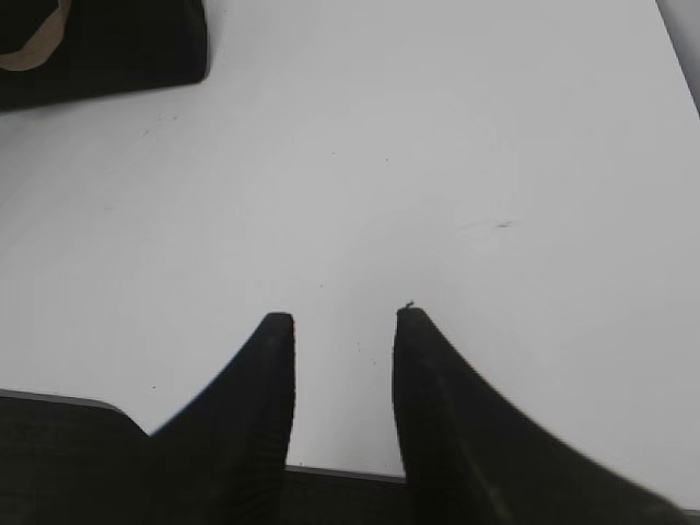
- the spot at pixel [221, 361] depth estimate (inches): 13.3
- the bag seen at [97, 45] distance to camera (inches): 16.7
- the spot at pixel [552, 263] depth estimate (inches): 15.0
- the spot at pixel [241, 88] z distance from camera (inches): 18.4
